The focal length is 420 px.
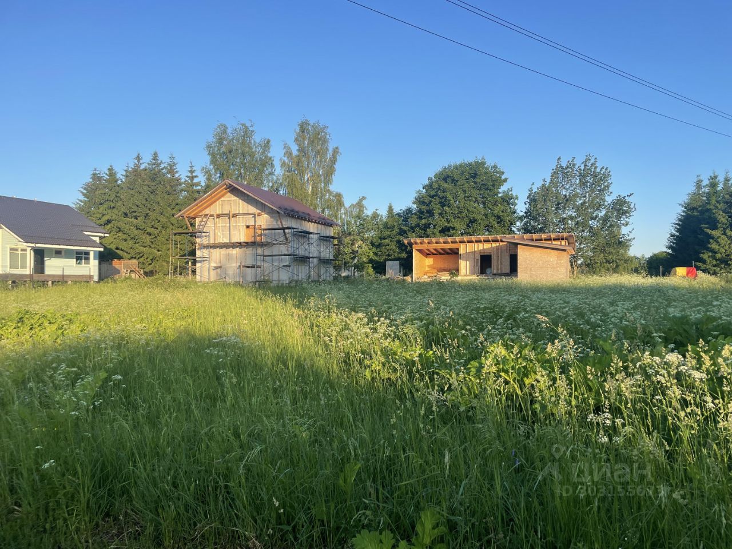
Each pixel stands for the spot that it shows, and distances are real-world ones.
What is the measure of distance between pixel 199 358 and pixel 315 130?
126 ft

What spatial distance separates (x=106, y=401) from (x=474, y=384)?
2.81m

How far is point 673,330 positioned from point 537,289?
9.93 meters

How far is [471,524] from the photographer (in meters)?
1.71

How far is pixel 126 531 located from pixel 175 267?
4059 cm

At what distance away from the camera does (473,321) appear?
576 centimetres

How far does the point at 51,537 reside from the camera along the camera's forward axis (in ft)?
6.04

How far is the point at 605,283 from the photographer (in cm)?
1639

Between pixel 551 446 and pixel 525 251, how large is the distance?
23707mm

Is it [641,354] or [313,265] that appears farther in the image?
[313,265]

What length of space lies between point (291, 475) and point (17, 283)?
26.7 meters

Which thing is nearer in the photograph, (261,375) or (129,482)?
(129,482)

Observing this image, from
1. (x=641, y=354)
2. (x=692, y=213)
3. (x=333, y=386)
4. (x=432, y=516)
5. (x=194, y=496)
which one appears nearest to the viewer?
(x=432, y=516)

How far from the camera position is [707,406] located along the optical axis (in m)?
1.91

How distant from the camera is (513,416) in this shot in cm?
261

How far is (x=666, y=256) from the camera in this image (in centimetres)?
4453

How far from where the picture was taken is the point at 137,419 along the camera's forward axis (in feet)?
9.42

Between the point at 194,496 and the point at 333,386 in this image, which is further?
the point at 333,386

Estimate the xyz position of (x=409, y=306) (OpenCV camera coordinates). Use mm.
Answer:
(765, 565, 7305)

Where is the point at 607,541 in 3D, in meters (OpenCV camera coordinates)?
(0.86, 0.96, 1.50)

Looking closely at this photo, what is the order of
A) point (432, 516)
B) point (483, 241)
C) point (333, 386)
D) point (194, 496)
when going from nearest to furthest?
point (432, 516) → point (194, 496) → point (333, 386) → point (483, 241)

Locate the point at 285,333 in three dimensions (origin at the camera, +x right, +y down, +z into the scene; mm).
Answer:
(-1081, 783, 5578)

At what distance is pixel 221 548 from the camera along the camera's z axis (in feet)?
5.94
